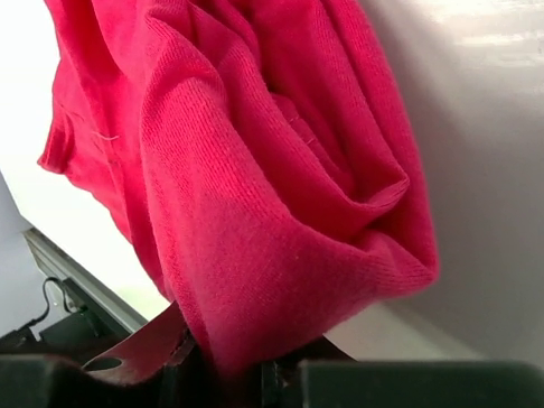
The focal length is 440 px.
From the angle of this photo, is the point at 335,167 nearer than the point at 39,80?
Yes

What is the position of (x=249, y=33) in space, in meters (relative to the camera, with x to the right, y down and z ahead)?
(-0.006, -0.043, 0.112)

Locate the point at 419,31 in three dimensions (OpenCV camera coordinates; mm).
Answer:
(32, -37, 98)

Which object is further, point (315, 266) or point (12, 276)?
point (12, 276)

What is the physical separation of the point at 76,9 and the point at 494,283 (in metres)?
0.174

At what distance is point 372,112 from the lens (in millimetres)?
107

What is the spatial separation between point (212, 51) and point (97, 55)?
9.9 cm

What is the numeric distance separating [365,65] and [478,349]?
0.083 m

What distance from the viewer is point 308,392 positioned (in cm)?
3.2

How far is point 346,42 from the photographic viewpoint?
0.107m

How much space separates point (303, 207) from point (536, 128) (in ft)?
0.158

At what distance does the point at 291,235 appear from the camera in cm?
8.1

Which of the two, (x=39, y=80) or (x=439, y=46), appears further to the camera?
(x=39, y=80)

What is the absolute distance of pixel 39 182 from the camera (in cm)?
44.9

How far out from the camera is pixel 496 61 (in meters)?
0.089

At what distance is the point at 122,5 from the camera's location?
0.150m

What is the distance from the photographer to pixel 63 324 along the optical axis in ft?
1.604

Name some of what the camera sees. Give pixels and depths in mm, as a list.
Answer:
- bright pink-red cloth t-shirt [251,173]: 86 mm
